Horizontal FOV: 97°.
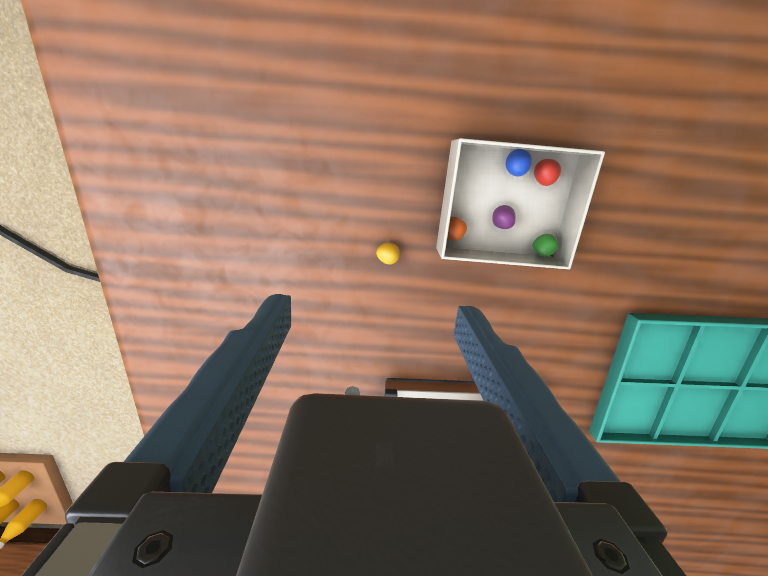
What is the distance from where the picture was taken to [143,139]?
0.336 m

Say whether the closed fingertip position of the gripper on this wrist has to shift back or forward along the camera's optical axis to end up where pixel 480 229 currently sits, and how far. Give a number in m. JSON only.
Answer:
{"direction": "forward", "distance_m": 0.194}

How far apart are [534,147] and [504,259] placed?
0.345 ft

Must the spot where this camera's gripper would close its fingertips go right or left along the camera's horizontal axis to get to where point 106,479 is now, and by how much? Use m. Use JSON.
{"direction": "left", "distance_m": 0.048}

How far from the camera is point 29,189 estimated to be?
1115 millimetres

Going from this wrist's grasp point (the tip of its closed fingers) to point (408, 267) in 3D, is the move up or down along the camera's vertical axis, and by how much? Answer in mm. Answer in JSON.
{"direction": "up", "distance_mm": 37}

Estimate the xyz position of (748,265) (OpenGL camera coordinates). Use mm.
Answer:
(404, 25, -376)

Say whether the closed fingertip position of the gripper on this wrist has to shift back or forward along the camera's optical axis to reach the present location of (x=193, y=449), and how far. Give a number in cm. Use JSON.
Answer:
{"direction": "back", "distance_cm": 9.2}

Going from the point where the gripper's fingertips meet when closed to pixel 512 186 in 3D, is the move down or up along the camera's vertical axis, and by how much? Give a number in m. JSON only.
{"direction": "up", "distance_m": 0.117}

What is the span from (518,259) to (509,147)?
0.108 meters

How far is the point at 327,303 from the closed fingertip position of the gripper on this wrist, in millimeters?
238

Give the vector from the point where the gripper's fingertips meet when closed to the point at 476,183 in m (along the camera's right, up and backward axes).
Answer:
(0.099, 0.120, -0.177)

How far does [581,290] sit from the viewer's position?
1.276 ft

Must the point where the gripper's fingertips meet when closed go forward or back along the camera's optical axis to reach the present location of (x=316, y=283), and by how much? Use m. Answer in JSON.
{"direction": "forward", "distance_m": 0.221}

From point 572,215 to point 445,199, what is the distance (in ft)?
0.417

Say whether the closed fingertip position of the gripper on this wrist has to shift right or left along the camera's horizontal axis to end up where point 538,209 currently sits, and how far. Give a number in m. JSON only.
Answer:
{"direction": "right", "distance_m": 0.165}

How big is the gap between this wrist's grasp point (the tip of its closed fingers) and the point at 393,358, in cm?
26.8

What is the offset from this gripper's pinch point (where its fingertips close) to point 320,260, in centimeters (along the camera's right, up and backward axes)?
(-6.6, 4.4, -21.1)

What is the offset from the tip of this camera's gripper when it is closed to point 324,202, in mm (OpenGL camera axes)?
(-58, 103, -188)

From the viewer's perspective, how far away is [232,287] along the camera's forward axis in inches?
15.44
